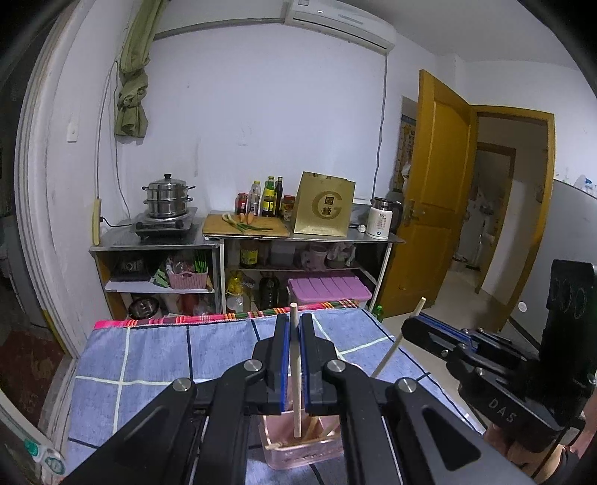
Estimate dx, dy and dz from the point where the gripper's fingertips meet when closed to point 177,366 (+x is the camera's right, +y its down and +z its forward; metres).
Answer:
(-0.244, 0.182, 0.261)

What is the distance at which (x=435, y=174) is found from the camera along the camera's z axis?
133.0cm

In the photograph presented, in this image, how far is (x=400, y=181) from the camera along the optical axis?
1680mm

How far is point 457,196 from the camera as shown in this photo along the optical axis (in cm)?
149.3

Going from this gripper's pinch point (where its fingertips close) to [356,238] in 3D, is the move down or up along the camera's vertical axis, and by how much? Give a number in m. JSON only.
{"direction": "up", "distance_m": 0.165}

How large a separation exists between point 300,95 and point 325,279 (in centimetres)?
131.9

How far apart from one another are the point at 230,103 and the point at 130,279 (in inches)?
48.60

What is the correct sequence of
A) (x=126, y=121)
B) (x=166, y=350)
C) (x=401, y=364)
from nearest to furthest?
(x=166, y=350) < (x=401, y=364) < (x=126, y=121)

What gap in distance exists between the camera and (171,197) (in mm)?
1040

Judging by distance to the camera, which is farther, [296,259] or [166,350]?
[296,259]

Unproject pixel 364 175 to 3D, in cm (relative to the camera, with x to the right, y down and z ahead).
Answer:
(52.6, -65.7, 161.1)

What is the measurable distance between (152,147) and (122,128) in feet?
0.878

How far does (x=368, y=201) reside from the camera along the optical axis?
146.5cm

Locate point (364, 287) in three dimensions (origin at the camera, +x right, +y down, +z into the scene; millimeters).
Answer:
(488, 185, 1581)

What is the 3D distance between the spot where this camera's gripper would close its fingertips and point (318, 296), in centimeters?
130.4

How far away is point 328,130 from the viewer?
1407 mm

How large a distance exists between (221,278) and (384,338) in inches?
35.13

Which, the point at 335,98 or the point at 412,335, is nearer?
the point at 412,335

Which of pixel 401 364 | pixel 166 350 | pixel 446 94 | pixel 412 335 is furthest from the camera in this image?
pixel 446 94

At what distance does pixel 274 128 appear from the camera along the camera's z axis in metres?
1.327

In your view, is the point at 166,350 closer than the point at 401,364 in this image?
Yes

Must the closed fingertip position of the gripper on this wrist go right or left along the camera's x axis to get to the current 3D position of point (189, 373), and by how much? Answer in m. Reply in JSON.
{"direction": "left", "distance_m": 0.213}

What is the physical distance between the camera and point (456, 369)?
0.100m

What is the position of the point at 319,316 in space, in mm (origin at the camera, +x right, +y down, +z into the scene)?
(64, 152, 611)

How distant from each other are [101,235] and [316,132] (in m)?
1.511

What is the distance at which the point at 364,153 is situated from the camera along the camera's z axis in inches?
60.44

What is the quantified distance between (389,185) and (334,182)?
33.79 inches
